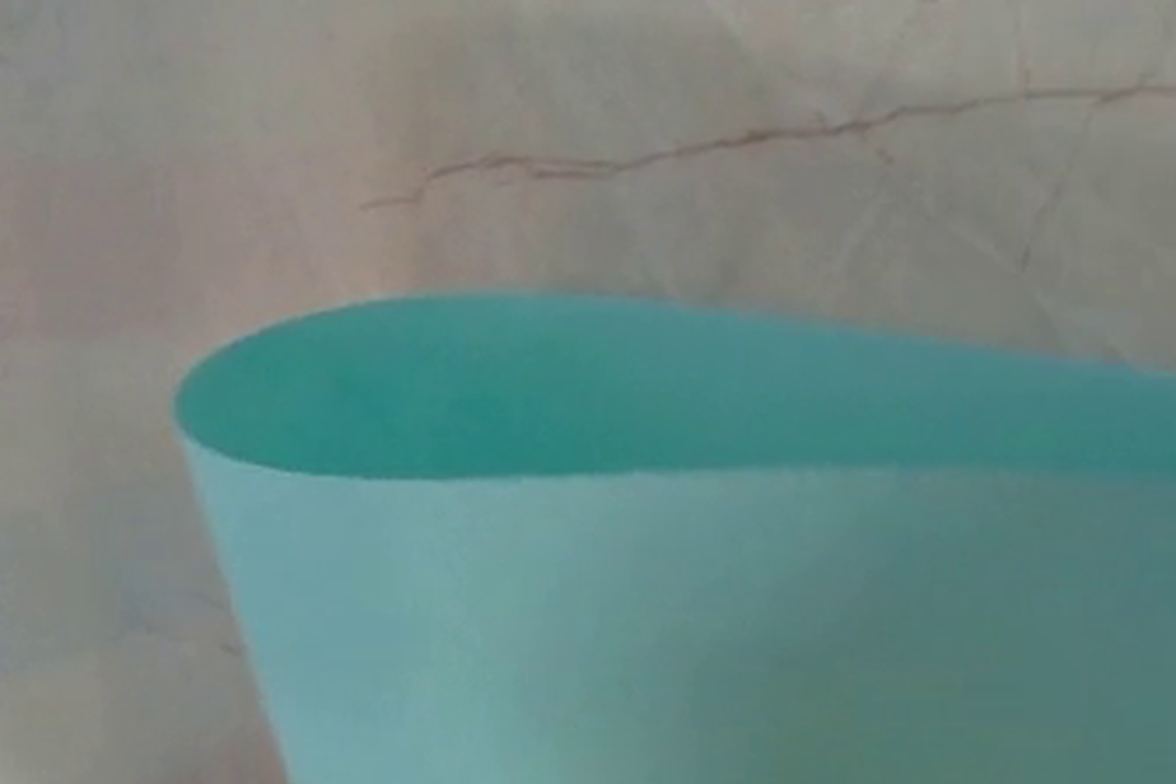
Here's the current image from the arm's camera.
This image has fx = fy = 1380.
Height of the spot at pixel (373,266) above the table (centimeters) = 0.0
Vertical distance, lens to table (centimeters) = 6.9
